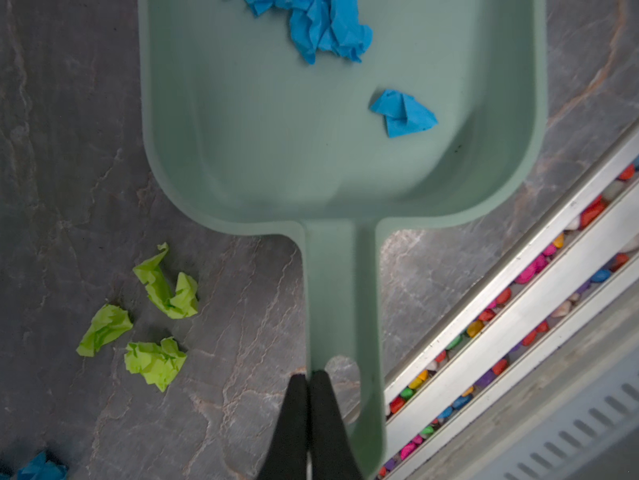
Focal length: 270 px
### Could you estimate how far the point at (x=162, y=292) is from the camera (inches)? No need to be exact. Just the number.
6

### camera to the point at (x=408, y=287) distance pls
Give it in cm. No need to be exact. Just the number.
15

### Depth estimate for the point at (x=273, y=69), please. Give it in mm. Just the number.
121

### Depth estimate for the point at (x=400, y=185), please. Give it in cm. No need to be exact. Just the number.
13

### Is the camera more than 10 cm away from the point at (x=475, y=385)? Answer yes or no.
yes

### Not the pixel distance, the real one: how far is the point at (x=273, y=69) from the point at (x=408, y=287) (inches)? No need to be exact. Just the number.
5

